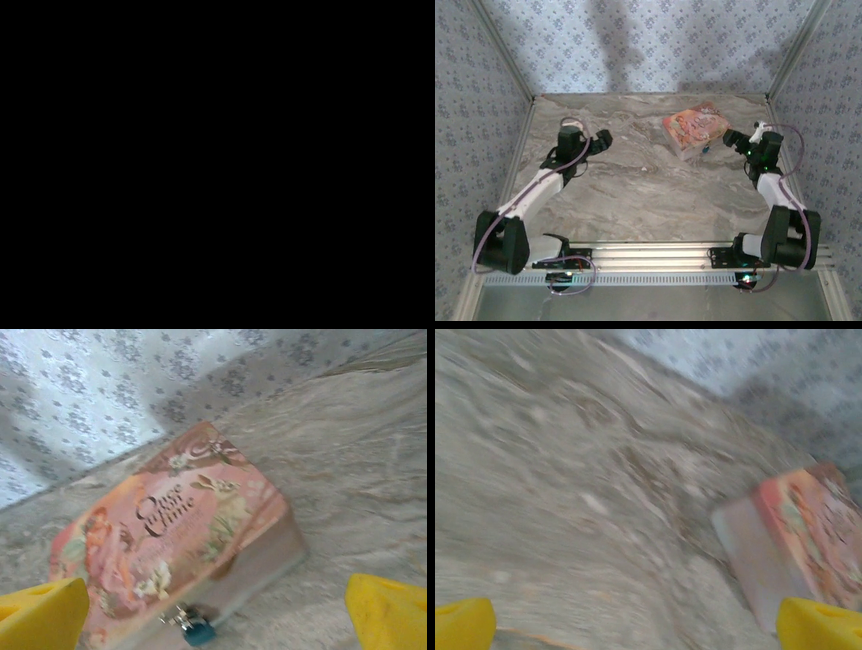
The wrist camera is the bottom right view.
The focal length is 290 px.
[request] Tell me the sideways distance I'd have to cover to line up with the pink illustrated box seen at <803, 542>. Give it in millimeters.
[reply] Right by 194 millimeters.
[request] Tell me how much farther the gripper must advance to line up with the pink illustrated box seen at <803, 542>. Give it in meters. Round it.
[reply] 0.21 meters.
